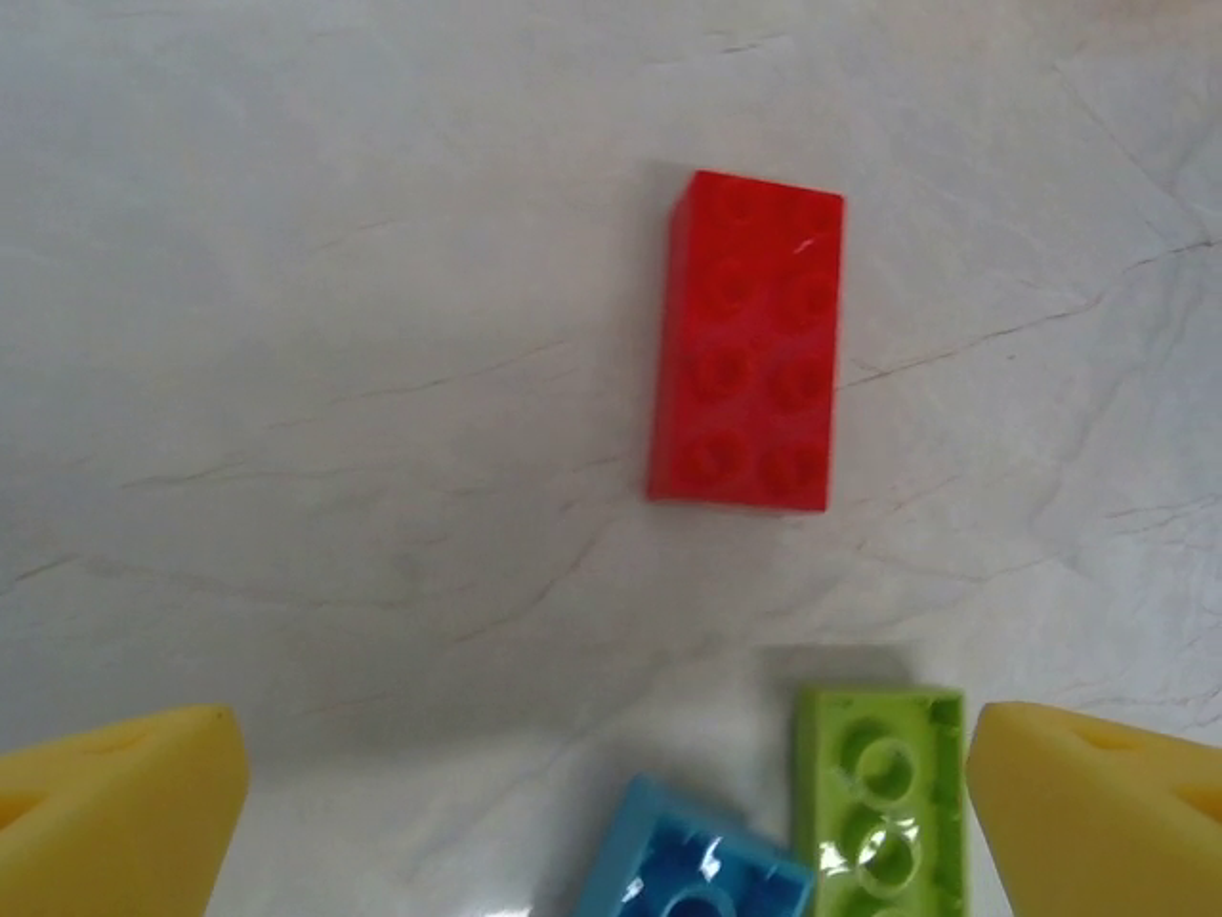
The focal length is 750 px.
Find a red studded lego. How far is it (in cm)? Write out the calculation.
Location: (745, 367)
Endpoints: (736, 504), (763, 181)
Apparent size = sqrt((763 - 736)**2 + (504 - 181)**2) = 324 px
Actual size ~ 6.3 cm
Distance from the camera = focal length * actual size / apparent size = 750 * 6.3 / 324 = 14.6 cm
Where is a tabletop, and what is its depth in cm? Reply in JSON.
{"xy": [344, 287], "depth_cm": 14.8}
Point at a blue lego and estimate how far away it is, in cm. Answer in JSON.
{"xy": [688, 885], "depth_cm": 12.5}
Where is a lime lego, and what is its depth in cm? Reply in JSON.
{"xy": [877, 810], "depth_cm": 14.6}
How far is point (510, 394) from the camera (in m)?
0.152
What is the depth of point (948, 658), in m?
0.161
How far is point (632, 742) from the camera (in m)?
0.149
